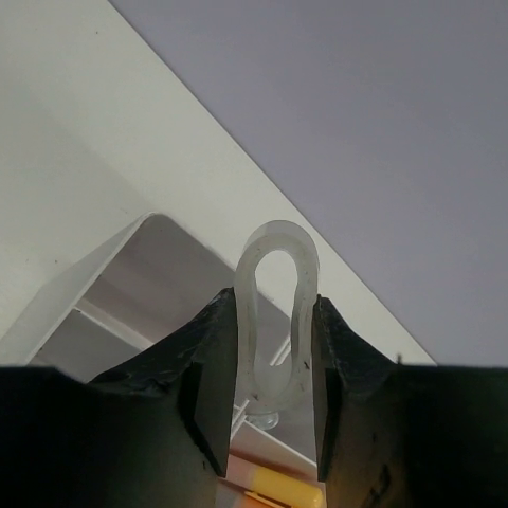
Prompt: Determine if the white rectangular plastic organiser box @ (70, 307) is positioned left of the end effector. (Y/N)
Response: Y.

